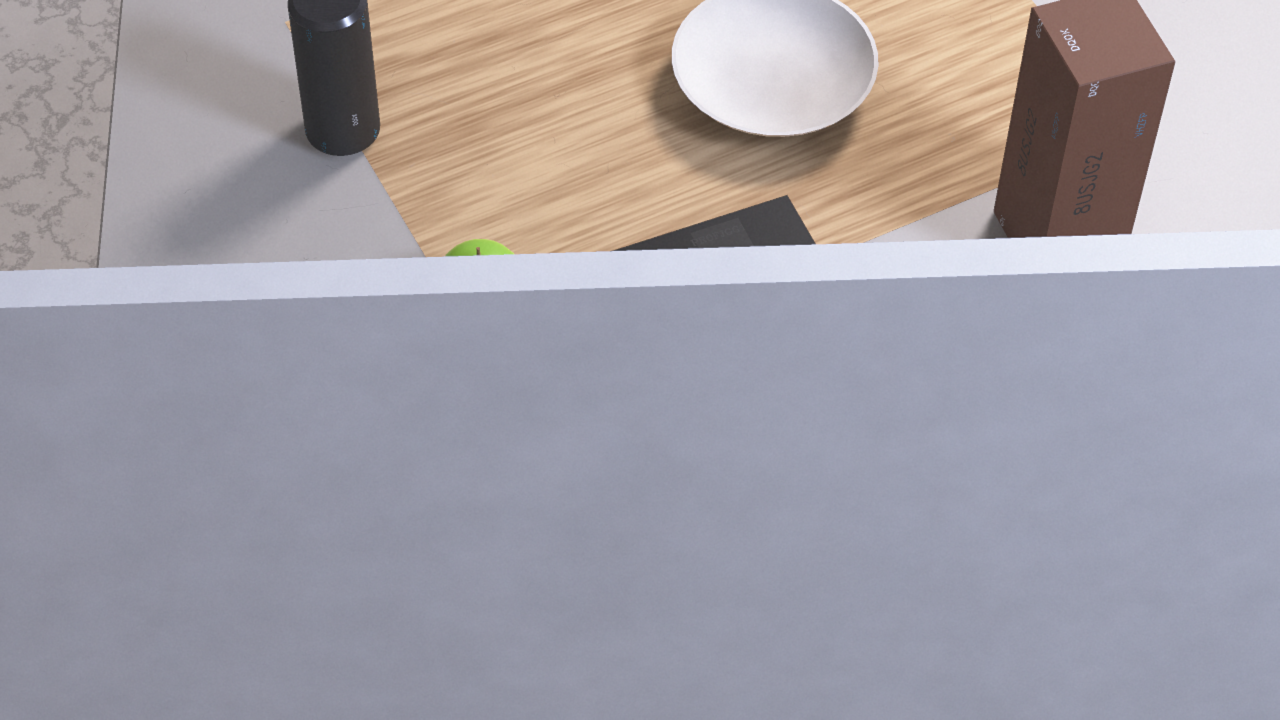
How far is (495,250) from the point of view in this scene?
1.729 metres

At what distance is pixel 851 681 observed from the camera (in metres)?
1.422

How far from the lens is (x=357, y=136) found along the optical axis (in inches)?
72.00

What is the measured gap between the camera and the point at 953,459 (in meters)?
1.252

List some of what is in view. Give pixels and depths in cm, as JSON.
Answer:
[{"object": "can", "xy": [335, 74], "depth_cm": 177.3}, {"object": "bowl", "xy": [775, 63], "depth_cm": 189.6}]

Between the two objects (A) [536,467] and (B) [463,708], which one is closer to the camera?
(A) [536,467]

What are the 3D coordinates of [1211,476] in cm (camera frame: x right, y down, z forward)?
(27.7, 5.6, 127.5)

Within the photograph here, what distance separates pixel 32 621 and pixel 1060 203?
0.734 meters

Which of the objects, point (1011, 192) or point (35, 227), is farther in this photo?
point (35, 227)

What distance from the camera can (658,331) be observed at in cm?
115.8

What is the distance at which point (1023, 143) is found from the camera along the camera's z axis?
1733 millimetres

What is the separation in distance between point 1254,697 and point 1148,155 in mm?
402

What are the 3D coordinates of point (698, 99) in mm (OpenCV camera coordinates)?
(41, -184, 1854)

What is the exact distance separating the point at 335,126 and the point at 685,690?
571mm

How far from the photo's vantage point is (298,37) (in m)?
1.755

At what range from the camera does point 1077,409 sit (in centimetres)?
122.3

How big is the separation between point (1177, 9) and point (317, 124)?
0.637 m

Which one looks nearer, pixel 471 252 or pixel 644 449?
pixel 644 449
